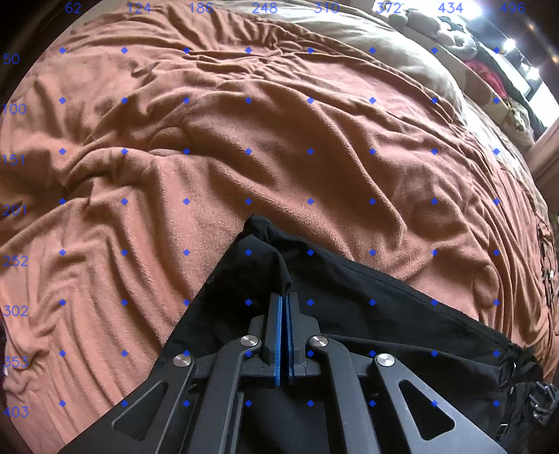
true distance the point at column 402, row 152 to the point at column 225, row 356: 23.2 cm.
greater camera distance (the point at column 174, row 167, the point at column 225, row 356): The point at column 174, row 167.
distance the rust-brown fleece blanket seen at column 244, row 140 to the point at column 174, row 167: 6.6 cm.
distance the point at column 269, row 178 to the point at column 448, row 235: 18.6 cm.
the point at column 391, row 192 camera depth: 17.0 cm.
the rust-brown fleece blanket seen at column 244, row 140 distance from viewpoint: 17.2 cm.
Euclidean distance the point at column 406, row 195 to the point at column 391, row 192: 1.8 cm.
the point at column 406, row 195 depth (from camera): 17.4 cm.
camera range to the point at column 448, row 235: 17.2 cm.
